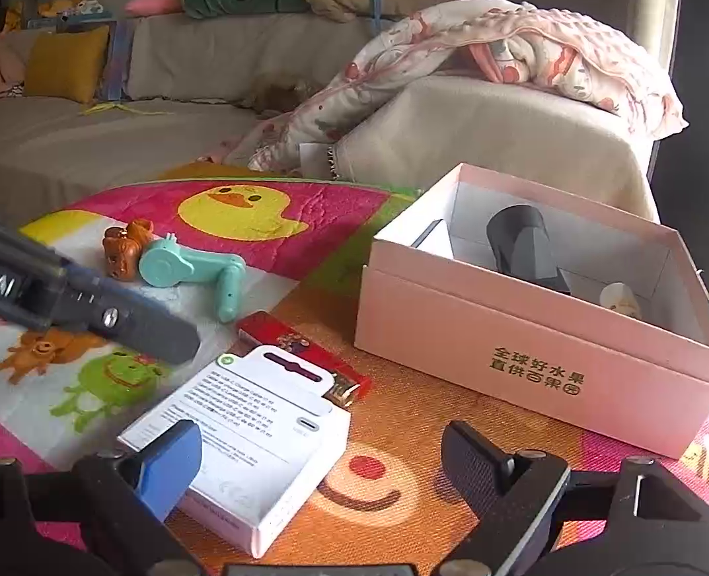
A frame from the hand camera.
Prompt: Estimate the distance between the camera and the point at (279, 240).
Response: 38.1 cm

Prompt: Compute the depth of the point at (213, 55) in camera coordinates.
Response: 121.5 cm

Prompt: Would the point at (176, 292) be farther from the viewpoint than the point at (367, 276)? Reply YES or NO.
Response: YES

Prompt: Can you estimate how far the point at (367, 276) is from the point at (176, 292)?
Response: 12.9 cm

Prompt: Is distance camera to the point at (296, 411) smaller than 9 cm? Reply YES or NO.
Response: NO

